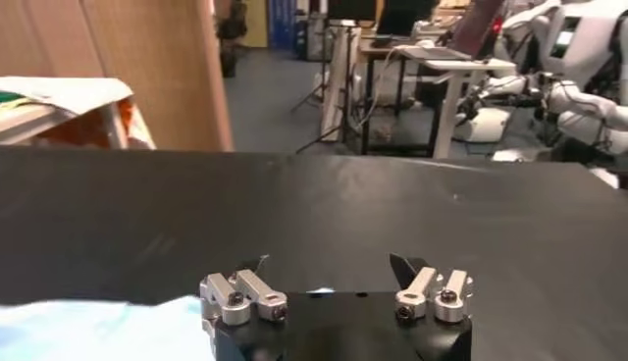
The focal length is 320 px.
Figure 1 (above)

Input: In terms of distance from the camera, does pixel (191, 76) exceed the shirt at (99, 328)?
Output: yes
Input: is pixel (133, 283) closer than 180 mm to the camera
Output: no
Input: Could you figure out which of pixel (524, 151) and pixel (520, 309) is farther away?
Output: Pixel (524, 151), by depth.
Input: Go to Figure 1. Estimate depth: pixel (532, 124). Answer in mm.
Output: 3043 mm or so.
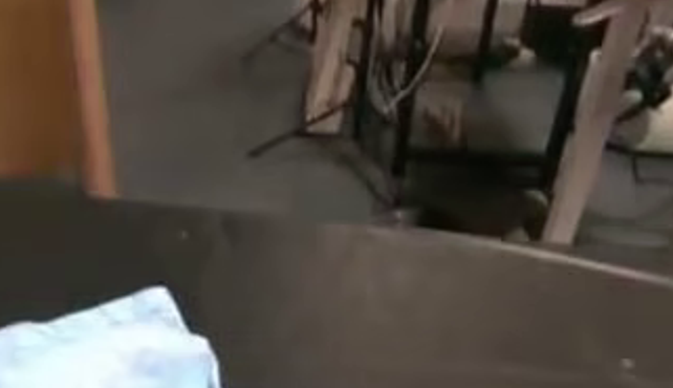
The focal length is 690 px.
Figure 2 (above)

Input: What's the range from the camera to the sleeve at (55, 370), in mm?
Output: Looks like 343 mm.
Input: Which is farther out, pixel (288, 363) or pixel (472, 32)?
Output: Pixel (472, 32) sits farther back.
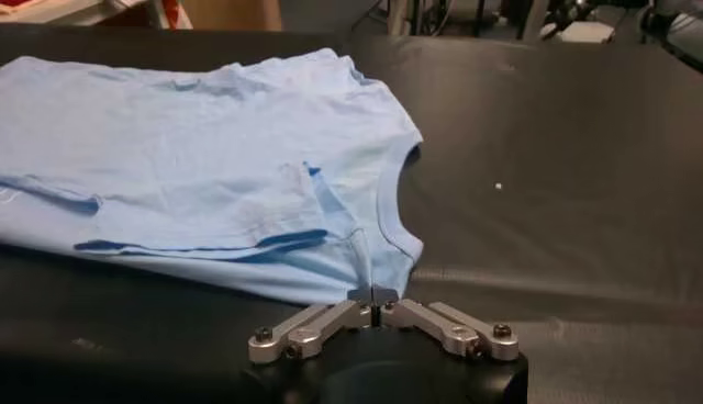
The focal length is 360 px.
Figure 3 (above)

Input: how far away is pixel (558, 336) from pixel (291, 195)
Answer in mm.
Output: About 206 mm.
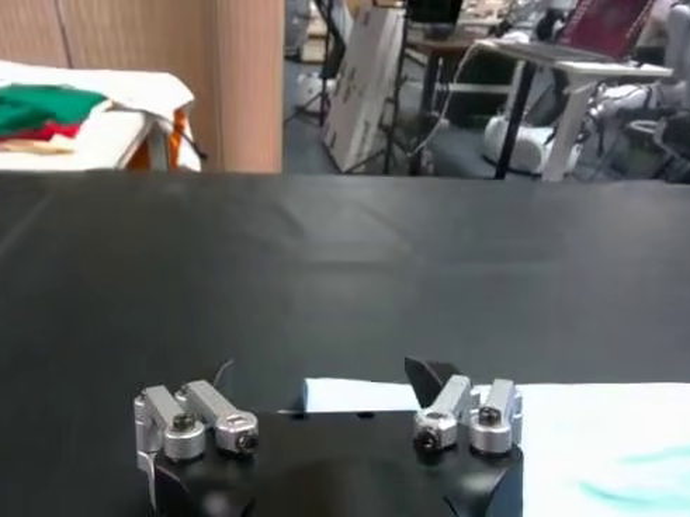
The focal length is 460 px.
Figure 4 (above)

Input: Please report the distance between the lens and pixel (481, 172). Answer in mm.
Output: About 2961 mm.
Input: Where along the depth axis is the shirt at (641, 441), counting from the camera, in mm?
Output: Approximately 264 mm.
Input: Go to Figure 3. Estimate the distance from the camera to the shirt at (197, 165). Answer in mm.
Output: Depth: 318 mm.
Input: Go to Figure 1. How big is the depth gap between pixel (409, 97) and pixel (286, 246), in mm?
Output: Pixel (409, 97) is farther by 3325 mm.
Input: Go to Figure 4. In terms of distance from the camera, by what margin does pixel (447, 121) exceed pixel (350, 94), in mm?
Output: By about 1139 mm.
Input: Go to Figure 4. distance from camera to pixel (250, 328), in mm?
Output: About 320 mm from the camera.
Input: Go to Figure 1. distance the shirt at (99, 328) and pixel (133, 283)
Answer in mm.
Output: Around 52 mm.
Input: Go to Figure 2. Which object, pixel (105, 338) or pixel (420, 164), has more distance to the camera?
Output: That would be pixel (420, 164).
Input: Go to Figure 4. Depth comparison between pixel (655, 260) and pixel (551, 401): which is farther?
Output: It would be pixel (655, 260).
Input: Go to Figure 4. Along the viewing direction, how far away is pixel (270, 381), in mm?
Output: About 282 mm from the camera.
